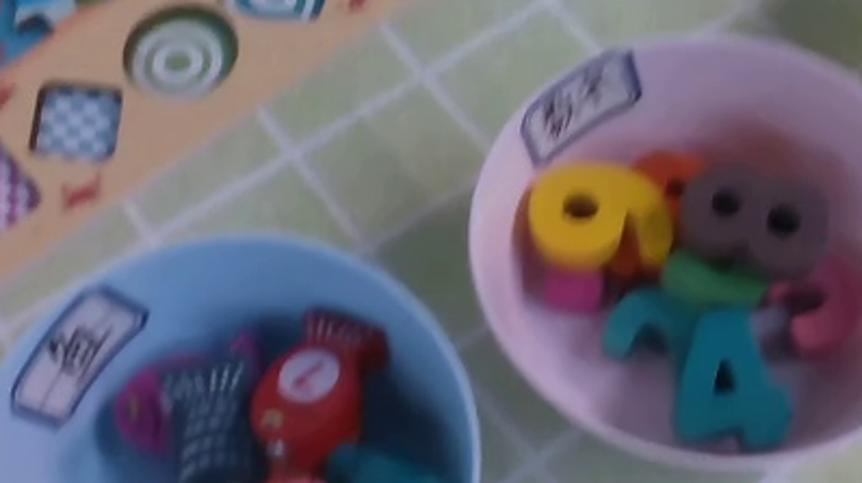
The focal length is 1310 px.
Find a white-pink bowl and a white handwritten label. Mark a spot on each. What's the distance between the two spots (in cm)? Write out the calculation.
White-pink bowl: at (772, 105), depth ~ 36.1 cm
White handwritten label: at (102, 319), depth ~ 33.8 cm
Offset in the image plane ~ 18.5 cm
Depth offset = 36.1 - 33.8 = 2.3 cm
Distance = sqrt(offset in the image plane**2 + depth offset**2) = sqrt(18.5**2 + 2.3**2) = 18.6 cm
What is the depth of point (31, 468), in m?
0.333
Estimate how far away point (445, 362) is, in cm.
31.6
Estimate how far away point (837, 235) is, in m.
0.360
